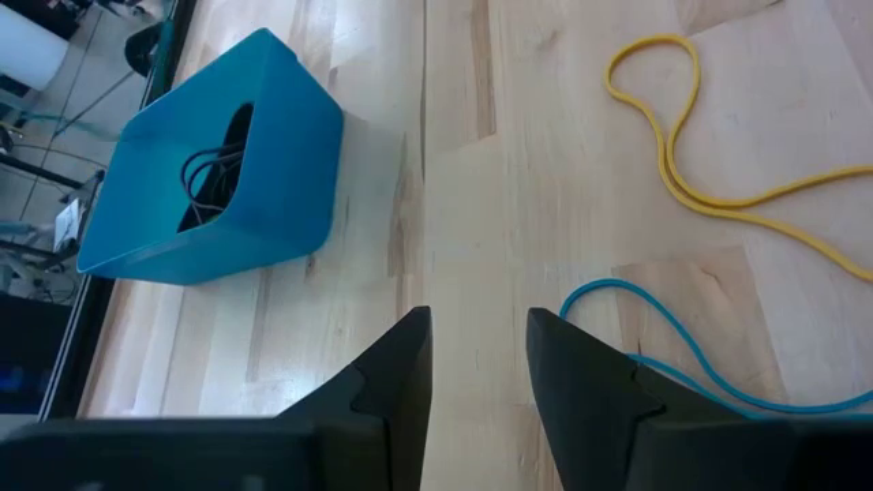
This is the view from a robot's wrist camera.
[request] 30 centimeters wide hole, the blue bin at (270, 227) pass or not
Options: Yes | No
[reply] Yes
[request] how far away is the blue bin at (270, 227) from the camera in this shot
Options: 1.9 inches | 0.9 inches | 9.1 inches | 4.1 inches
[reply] 9.1 inches
